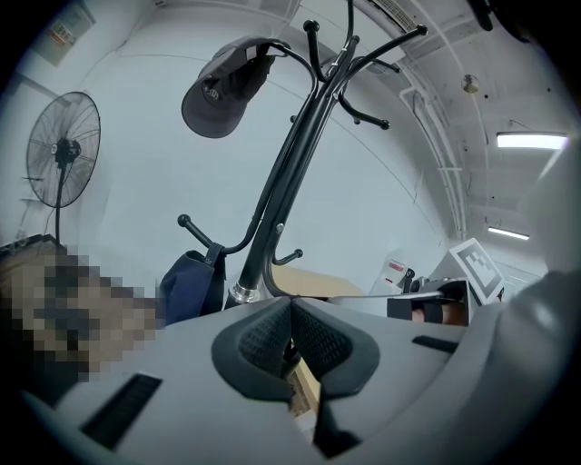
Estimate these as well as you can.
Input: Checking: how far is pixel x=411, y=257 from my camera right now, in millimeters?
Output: 2029 mm
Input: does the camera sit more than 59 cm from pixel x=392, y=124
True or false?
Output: True
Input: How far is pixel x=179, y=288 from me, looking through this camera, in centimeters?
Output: 16.6 cm
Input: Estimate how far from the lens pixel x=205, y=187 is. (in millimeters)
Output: 857 mm
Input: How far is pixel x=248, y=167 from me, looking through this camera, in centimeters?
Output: 93.2 cm
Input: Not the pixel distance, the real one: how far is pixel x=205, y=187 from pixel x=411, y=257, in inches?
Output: 124.5 in
